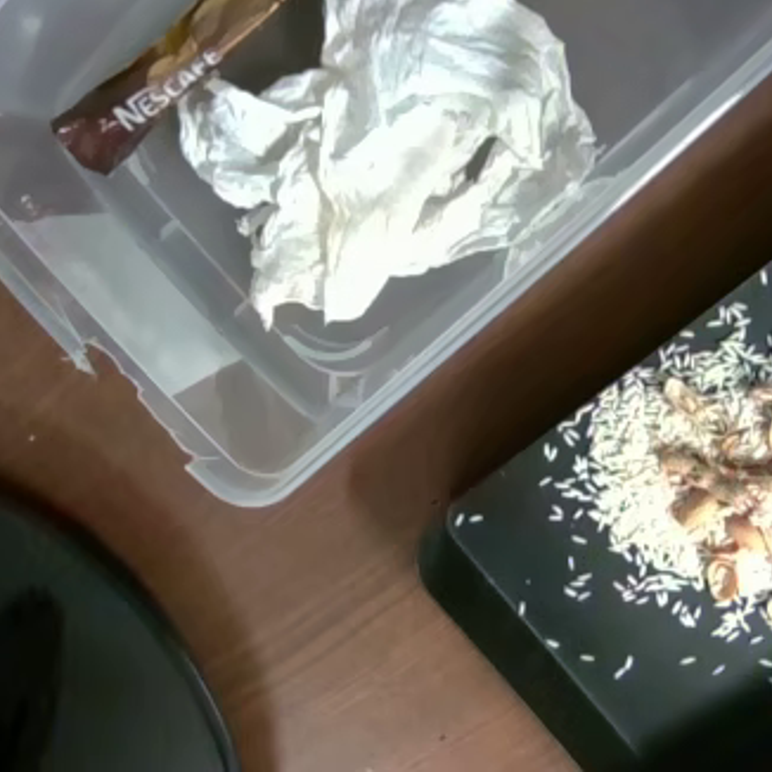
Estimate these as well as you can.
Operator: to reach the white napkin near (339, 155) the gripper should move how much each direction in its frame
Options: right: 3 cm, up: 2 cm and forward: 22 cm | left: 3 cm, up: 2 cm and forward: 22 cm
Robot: left: 3 cm, up: 2 cm and forward: 22 cm
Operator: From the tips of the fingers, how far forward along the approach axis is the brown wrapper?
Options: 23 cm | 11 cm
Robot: 23 cm
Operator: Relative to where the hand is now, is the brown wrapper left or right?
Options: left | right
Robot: left
